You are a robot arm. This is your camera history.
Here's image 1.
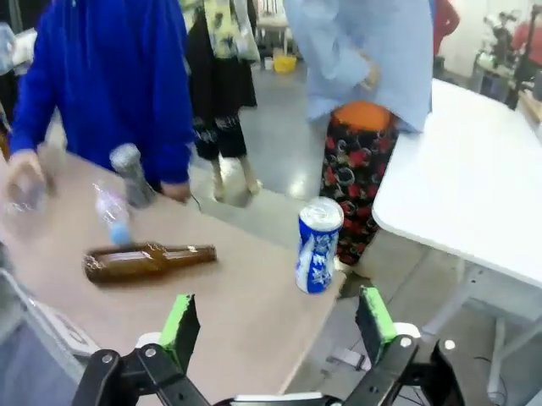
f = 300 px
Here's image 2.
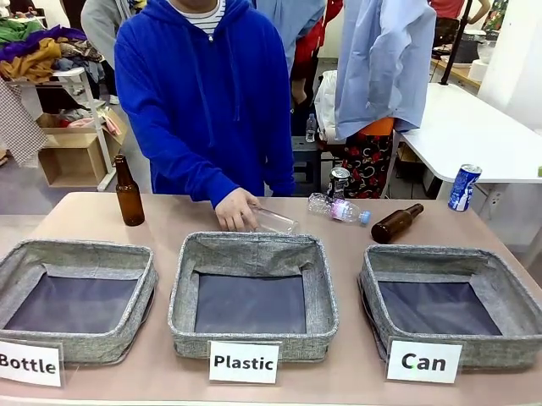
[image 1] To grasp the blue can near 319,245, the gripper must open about 46 millimeters.
